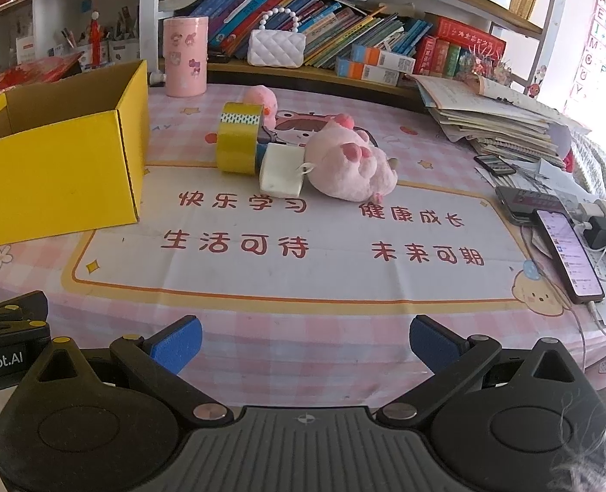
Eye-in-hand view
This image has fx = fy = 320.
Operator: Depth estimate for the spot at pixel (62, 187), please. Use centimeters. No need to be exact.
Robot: about 23 cm
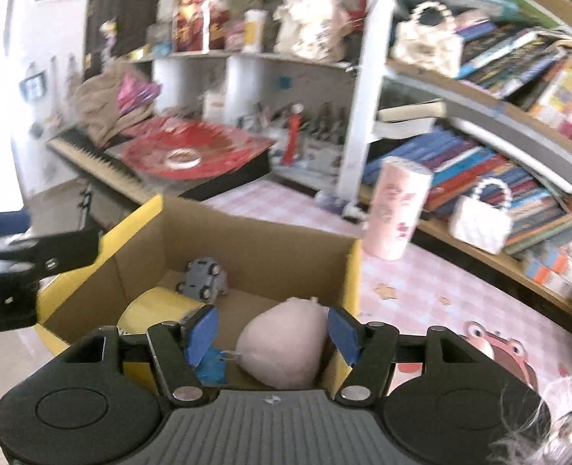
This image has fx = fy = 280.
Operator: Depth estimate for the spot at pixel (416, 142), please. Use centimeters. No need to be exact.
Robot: about 55 cm
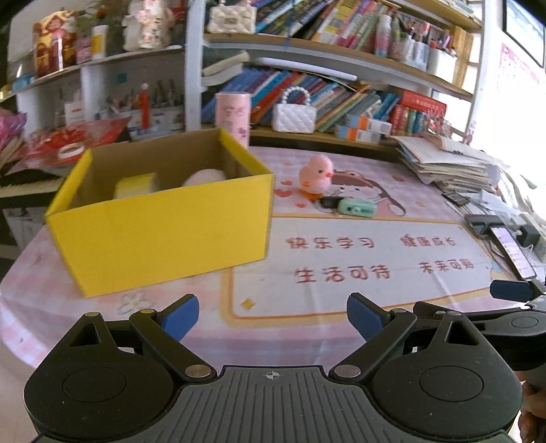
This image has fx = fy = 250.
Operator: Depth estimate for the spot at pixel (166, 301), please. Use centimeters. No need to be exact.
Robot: about 26 cm
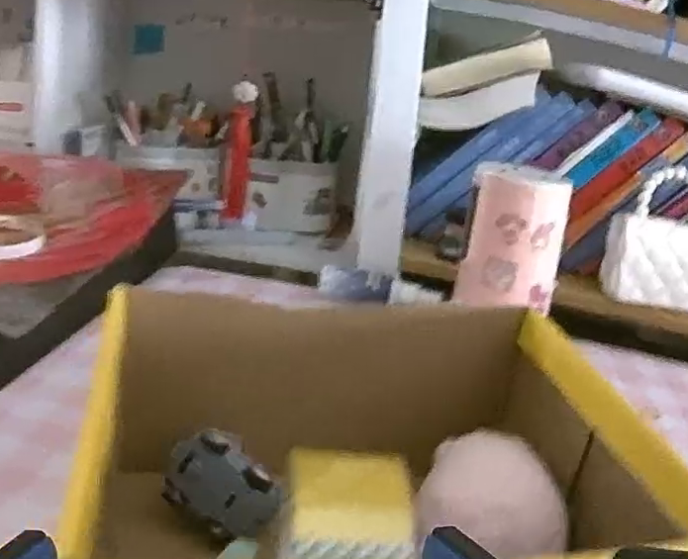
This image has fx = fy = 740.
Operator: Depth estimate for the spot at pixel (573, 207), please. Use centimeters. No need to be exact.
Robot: about 76 cm
